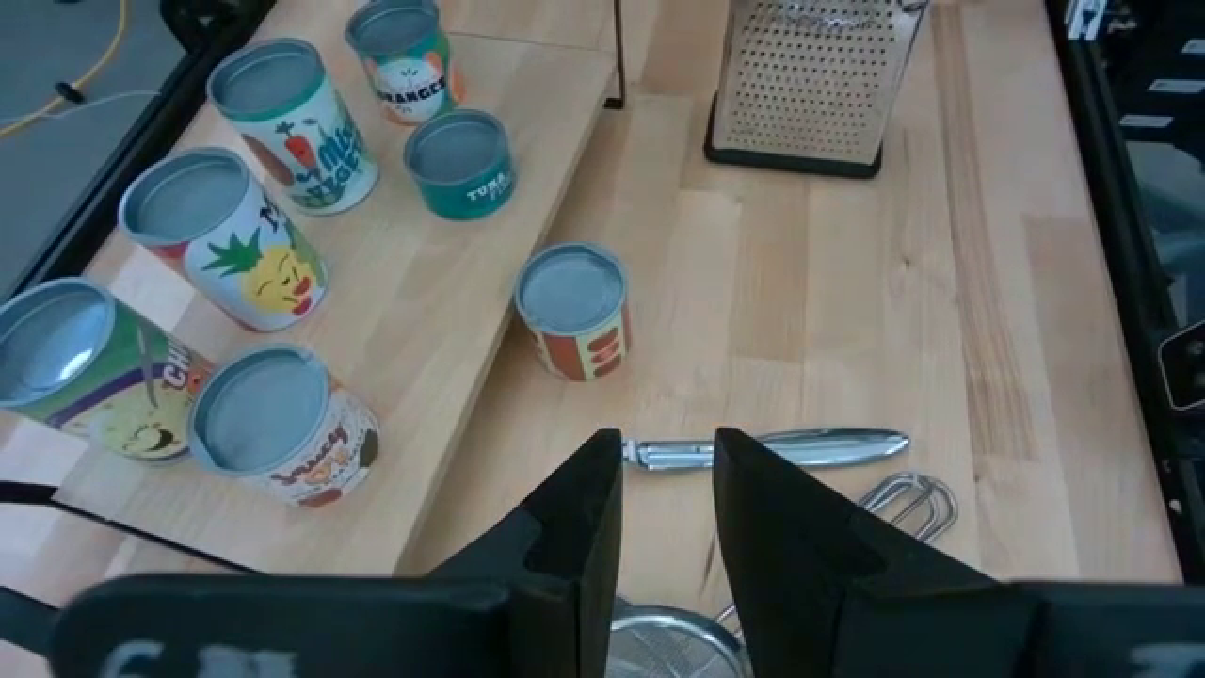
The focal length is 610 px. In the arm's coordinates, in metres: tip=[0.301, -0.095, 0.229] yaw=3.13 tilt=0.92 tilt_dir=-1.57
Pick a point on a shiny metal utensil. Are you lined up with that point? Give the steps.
Shiny metal utensil: at (818, 449)
Where the gripper would land if lowered straight down: (639, 622)
Offset right in the picture: about 0.102 m
Offset up in the picture: about 0.092 m
Picture right, in the arm's axes = (cos(yaw), sin(yaw)) = (cos(3.13), sin(3.13)) = (-1.000, 0.012)
Picture up, in the arm's axes = (-sin(yaw), cos(yaw)) = (-0.012, -1.000)
Move = offset right * picture right + offset up * picture up = 0.102 * (-1.000, 0.012) + 0.092 * (-0.012, -1.000) = (-0.103, -0.091) m
Goal = tip + move = (0.301, -0.095) + (-0.103, -0.091) = (0.198, -0.186) m
Length of the move = sqrt((-0.103)^2 + (-0.091)^2) = 0.137 m
Lined up (within 0.02 m)? 0.137 >= 0.02, so no
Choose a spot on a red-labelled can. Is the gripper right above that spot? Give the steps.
Red-labelled can: at (571, 290)
Where the gripper would land if lowered straight down: (639, 622)
Offset right in the picture: about -0.035 m
Offset up in the picture: about 0.174 m
Picture right, in the arm's axes = (cos(yaw), sin(yaw)) = (cos(3.13), sin(3.13)) = (-1.000, 0.012)
Picture up, in the arm's axes = (-sin(yaw), cos(yaw)) = (-0.012, -1.000)
Move = offset right * picture right + offset up * picture up = -0.035 * (-1.000, 0.012) + 0.174 * (-0.012, -1.000) = (0.033, -0.174) m
Goal = tip + move = (0.301, -0.095) + (0.033, -0.174) = (0.334, -0.269) m
Length of the move = sqrt(0.033^2 + (-0.174)^2) = 0.177 m
Lined up (within 0.02 m)? 0.177 >= 0.02, so no
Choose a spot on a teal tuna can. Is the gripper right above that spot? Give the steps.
Teal tuna can: at (458, 149)
Where the gripper would land if lowered straight down: (639, 622)
Offset right in the picture: about -0.107 m
Offset up in the picture: about 0.266 m
Picture right, in the arm's axes = (cos(yaw), sin(yaw)) = (cos(3.13), sin(3.13)) = (-1.000, 0.012)
Picture up, in the arm's axes = (-sin(yaw), cos(yaw)) = (-0.012, -1.000)
Move = offset right * picture right + offset up * picture up = -0.107 * (-1.000, 0.012) + 0.266 * (-0.012, -1.000) = (0.104, -0.267) m
Goal = tip + move = (0.301, -0.095) + (0.104, -0.267) = (0.405, -0.362) m
Length of the move = sqrt(0.104^2 + (-0.267)^2) = 0.287 m
Lined up (within 0.02 m)? 0.287 >= 0.02, so no
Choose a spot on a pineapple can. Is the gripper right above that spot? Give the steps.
Pineapple can: at (198, 213)
Where the gripper would land if lowered straight down: (639, 622)
Offset right in the picture: about -0.218 m
Offset up in the picture: about 0.176 m
Picture right, in the arm's axes = (cos(yaw), sin(yaw)) = (cos(3.13), sin(3.13)) = (-1.000, 0.012)
Picture up, in the arm's axes = (-sin(yaw), cos(yaw)) = (-0.012, -1.000)
Move = offset right * picture right + offset up * picture up = -0.218 * (-1.000, 0.012) + 0.176 * (-0.012, -1.000) = (0.216, -0.179) m
Goal = tip + move = (0.301, -0.095) + (0.216, -0.179) = (0.517, -0.274) m
Length of the move = sqrt(0.216^2 + (-0.179)^2) = 0.281 m
Lined up (within 0.02 m)? 0.281 >= 0.02, so no
